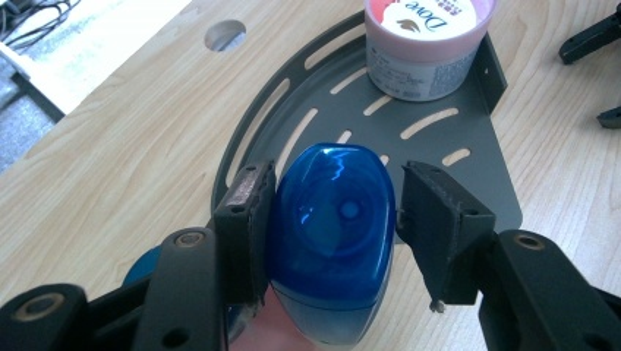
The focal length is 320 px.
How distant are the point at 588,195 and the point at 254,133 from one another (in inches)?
10.39

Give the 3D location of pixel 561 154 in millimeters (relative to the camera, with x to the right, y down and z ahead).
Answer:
(196, -17, 246)

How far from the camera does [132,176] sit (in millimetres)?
299

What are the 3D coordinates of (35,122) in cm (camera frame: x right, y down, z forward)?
(-105.7, -20.8, 121.2)

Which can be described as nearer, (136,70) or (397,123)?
(397,123)

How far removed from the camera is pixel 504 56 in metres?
0.292

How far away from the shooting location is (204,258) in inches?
2.57

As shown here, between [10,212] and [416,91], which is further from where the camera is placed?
[10,212]

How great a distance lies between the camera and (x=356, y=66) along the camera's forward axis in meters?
0.311

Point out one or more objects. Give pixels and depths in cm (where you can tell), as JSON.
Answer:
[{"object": "glossy blue oval-capped bottle", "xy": [333, 234]}, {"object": "pink-lidded white jar", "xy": [425, 44], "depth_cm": 22.5}]

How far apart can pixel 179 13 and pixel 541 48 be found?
15.63 inches

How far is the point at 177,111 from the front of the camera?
0.324 meters

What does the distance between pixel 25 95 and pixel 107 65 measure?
357 mm

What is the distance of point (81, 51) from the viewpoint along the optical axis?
52.93 inches

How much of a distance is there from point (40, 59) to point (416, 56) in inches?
68.41

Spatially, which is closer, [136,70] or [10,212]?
[10,212]

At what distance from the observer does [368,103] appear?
0.292m

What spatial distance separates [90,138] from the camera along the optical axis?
32.8 cm
